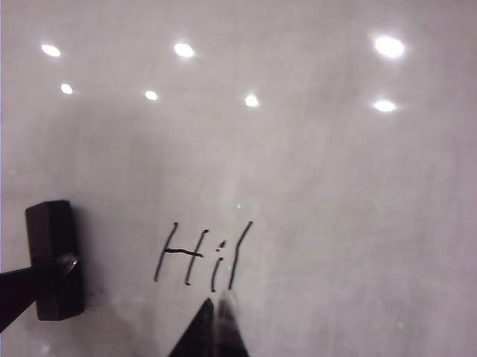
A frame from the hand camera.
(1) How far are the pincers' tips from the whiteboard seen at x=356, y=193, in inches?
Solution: 7.7
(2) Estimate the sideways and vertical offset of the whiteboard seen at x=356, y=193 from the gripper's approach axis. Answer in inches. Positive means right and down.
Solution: 4.0, 1.6
